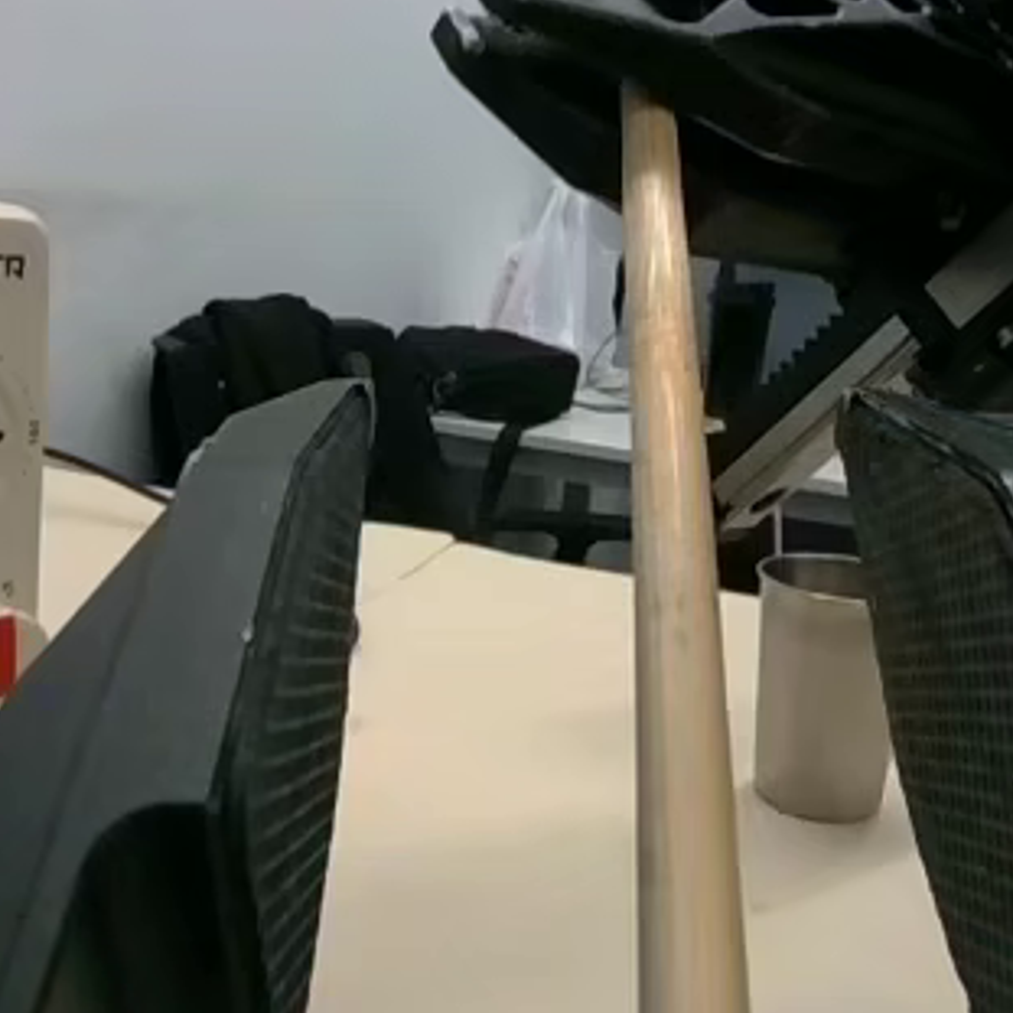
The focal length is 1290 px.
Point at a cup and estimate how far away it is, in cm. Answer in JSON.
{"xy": [825, 750], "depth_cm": 44.4}
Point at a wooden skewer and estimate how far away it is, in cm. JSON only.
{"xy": [695, 972], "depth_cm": 7.2}
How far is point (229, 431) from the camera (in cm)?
8.6
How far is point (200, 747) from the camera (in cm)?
6.1
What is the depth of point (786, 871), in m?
0.403
